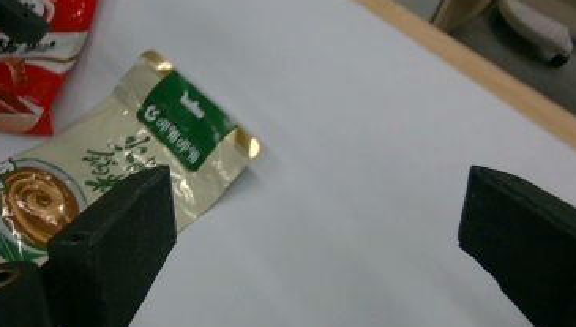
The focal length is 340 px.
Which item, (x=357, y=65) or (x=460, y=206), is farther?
(x=357, y=65)

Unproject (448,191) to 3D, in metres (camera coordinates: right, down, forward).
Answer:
(0.131, 0.023, 0.278)

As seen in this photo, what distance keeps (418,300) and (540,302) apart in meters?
0.167

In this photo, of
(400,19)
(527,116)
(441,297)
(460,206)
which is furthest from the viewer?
(400,19)

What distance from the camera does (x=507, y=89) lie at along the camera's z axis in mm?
401

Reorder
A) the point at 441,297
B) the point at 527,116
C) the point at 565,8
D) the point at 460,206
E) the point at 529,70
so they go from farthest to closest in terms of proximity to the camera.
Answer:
the point at 529,70, the point at 565,8, the point at 527,116, the point at 460,206, the point at 441,297

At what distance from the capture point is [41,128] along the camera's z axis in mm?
246

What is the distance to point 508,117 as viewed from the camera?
0.341 meters

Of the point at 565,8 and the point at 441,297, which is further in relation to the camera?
the point at 565,8

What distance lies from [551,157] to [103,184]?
38.0 centimetres

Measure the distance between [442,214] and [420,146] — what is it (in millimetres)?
66

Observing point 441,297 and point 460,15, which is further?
point 460,15

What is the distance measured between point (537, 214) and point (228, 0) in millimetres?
398

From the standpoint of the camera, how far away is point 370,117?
1.031 feet

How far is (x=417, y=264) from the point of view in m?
0.238

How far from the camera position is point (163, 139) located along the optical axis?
259 mm

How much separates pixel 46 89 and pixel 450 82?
37.1cm

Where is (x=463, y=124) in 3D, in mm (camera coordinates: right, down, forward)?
(168, -38, 327)

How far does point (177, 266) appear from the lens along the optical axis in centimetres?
21.4

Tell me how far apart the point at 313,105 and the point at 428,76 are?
0.460 ft

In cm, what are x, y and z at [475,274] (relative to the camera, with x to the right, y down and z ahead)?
(13.2, 7.7, 24.0)

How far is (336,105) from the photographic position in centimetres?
31.7

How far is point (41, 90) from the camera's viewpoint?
25.6cm
